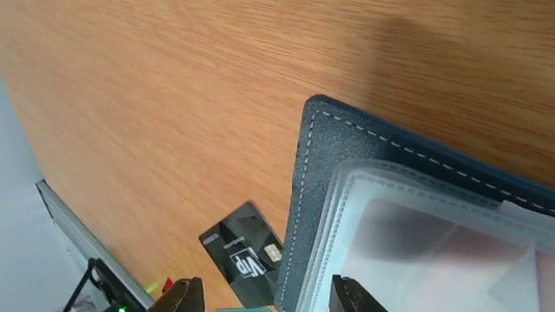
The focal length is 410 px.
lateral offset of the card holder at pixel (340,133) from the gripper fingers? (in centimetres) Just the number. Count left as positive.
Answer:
-1.8
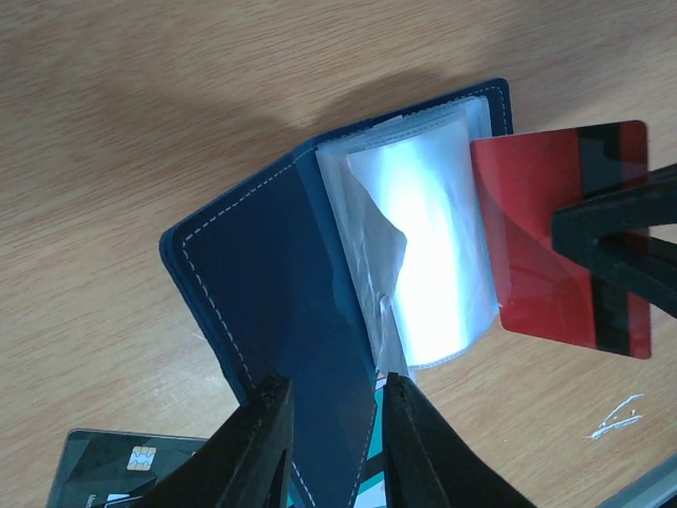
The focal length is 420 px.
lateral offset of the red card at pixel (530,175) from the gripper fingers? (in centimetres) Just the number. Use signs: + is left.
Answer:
-6.5
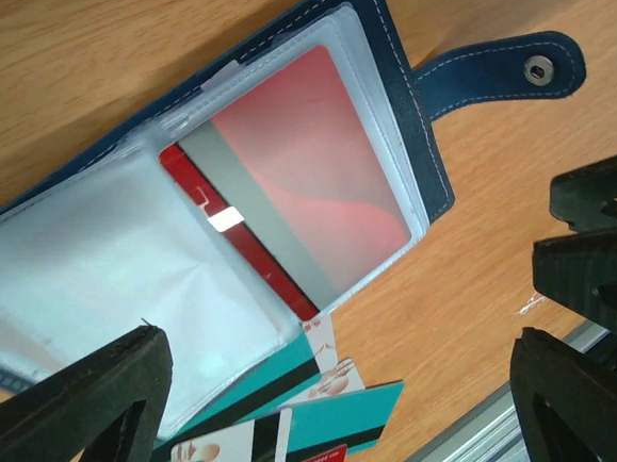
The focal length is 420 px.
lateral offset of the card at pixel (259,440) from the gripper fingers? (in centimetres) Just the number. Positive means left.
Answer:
3.8
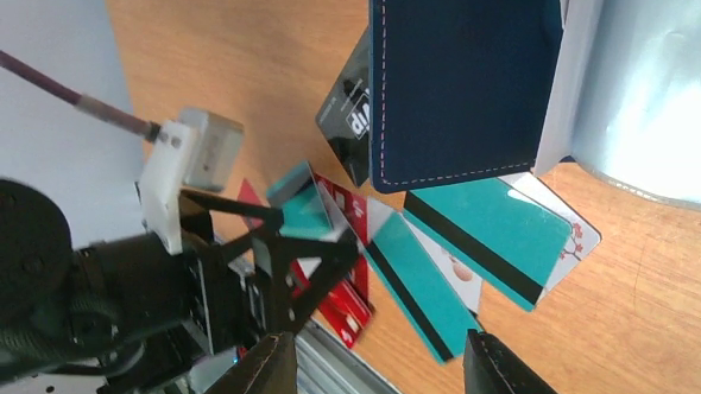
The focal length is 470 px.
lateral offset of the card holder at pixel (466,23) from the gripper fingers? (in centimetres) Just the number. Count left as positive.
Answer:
-2.5
